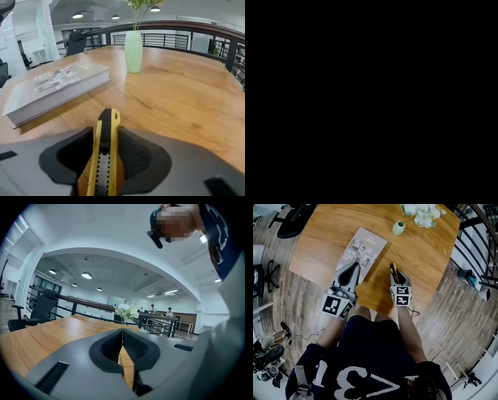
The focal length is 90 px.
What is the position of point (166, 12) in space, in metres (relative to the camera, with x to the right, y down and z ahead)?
(3.261, -5.422, 4.250)

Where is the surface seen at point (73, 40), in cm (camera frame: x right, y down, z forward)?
(-79.0, -95.9, 115.8)

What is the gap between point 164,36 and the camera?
5378mm

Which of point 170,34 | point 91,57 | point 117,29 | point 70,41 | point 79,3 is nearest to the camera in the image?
point 91,57

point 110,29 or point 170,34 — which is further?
point 170,34

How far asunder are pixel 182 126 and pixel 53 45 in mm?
3132

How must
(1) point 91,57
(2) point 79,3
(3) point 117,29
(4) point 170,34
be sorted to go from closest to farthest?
(1) point 91,57, (3) point 117,29, (2) point 79,3, (4) point 170,34

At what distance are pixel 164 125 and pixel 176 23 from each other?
819 mm

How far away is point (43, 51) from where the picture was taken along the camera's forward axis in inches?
122.11

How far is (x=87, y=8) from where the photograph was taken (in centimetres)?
341.0

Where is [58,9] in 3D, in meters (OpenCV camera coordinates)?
(-2.962, -4.342, 2.397)

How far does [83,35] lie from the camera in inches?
44.55

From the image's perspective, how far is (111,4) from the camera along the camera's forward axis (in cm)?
411.2

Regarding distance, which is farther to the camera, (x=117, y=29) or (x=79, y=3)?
(x=79, y=3)

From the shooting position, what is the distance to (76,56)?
60.1cm

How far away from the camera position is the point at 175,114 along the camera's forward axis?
0.197 metres

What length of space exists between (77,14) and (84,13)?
3.793 feet

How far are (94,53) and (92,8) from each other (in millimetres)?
5994

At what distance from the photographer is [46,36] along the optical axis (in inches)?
65.38

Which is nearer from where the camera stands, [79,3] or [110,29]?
[110,29]

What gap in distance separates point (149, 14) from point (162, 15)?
0.884 meters

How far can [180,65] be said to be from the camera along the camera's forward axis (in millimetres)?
406

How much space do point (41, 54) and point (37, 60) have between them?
354mm
